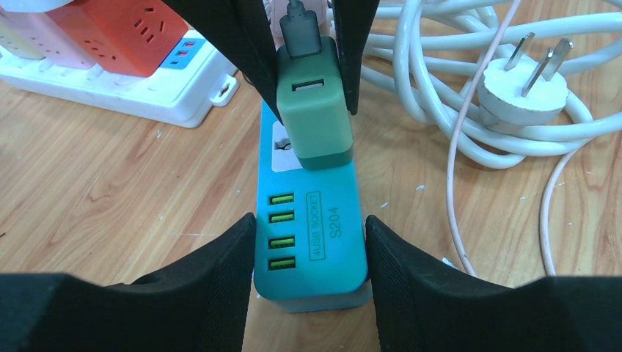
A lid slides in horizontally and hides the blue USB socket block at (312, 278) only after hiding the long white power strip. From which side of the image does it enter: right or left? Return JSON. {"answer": "left"}
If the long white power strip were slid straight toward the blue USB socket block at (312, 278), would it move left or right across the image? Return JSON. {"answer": "right"}
